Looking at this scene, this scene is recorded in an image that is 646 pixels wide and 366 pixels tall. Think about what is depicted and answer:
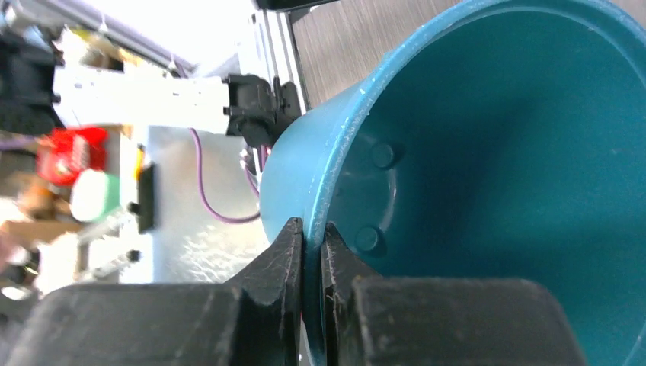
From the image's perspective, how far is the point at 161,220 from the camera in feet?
2.408

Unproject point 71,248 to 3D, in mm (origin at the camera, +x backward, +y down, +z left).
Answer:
(-883, 168, 670)

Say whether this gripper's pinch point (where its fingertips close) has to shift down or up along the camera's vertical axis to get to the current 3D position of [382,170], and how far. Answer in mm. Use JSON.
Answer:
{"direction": "up", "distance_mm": 31}

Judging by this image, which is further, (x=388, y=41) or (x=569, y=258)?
(x=388, y=41)

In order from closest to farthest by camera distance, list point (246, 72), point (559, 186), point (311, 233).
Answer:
1. point (311, 233)
2. point (559, 186)
3. point (246, 72)

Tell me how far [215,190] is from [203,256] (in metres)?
0.131

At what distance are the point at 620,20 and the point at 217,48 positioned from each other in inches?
29.54

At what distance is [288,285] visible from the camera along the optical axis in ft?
0.250

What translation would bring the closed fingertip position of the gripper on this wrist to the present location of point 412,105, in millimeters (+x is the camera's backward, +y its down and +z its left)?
(-61, -70, -63)

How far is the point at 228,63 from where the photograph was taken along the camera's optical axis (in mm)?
718

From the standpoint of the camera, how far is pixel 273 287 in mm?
76

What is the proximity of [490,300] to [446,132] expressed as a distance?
0.204 metres

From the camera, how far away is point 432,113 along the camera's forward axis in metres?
0.213

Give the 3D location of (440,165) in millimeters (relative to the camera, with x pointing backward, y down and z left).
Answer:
(-232, -15, -86)

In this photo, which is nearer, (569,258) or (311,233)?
(311,233)

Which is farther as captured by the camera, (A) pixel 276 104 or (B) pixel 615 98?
(A) pixel 276 104

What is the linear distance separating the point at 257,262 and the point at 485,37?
5.79 inches

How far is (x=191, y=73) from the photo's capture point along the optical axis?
2.579 ft

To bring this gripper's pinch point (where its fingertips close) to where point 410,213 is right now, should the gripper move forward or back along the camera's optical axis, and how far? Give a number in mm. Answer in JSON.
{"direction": "forward", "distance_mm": 96}

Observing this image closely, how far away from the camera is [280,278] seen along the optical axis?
81 mm

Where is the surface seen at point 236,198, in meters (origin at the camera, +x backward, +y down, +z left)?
(-0.618, 0.022, 0.155)

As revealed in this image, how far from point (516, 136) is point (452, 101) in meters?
0.044

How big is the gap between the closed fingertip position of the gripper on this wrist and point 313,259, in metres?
0.054

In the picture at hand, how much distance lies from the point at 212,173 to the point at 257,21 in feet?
1.092

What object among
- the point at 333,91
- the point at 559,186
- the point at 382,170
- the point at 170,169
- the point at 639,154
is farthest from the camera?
the point at 170,169

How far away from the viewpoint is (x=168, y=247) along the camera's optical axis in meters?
0.701

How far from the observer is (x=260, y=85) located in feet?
1.520
